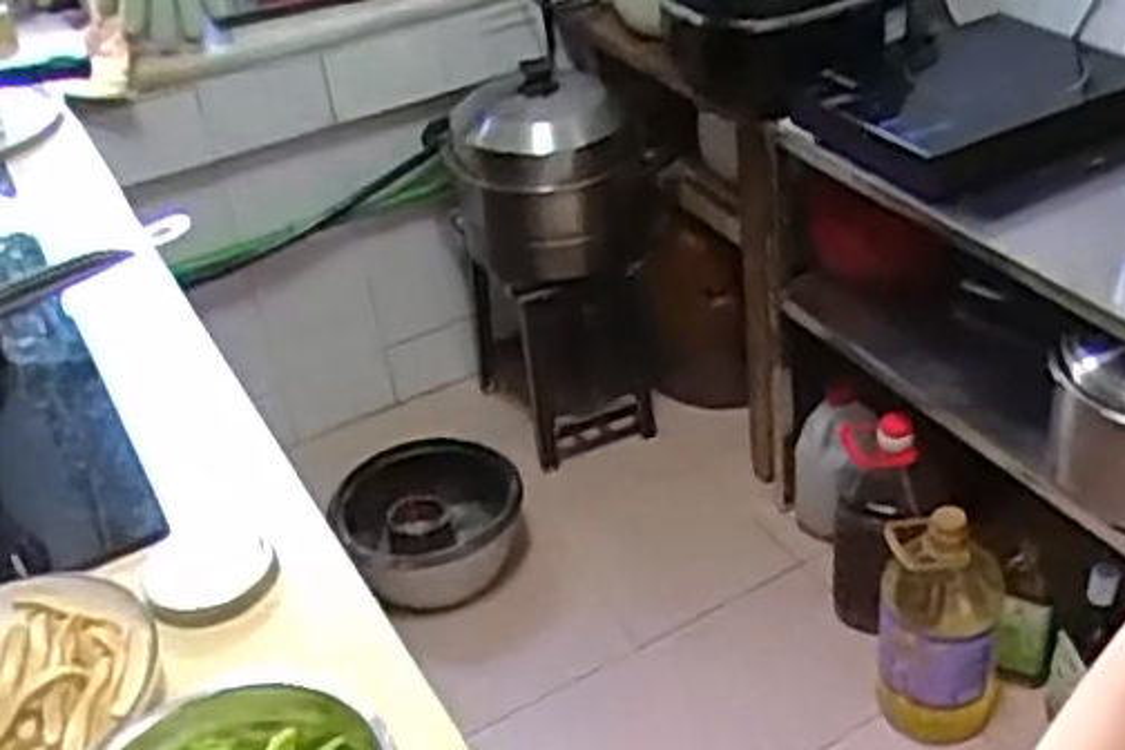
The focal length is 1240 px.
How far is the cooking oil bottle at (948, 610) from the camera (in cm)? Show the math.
Edges: (947, 505), (934, 745)
True span ≈ 30.2 cm
Apparent span = √((947 − 934)² + (745 − 505)²) = 240 px
Depth = focal length × true span ÷ apparent span = 1240 × 30.2 ÷ 240 = 156.0 cm
